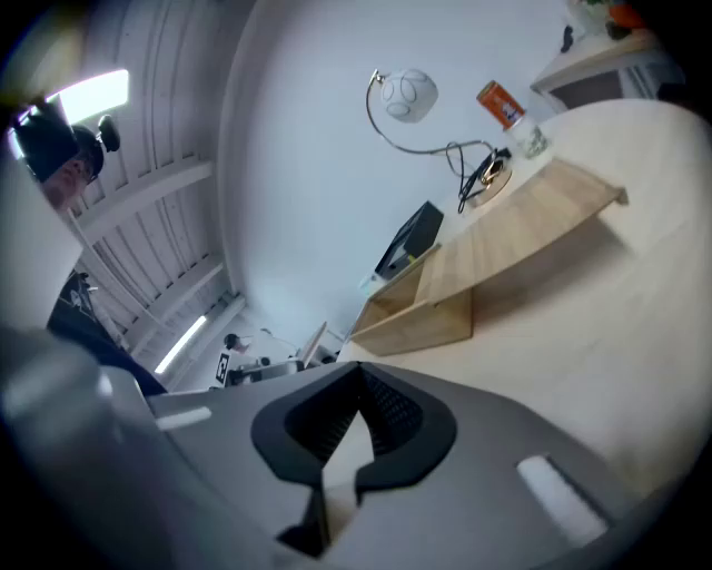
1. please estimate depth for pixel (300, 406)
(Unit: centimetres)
5.7 centimetres
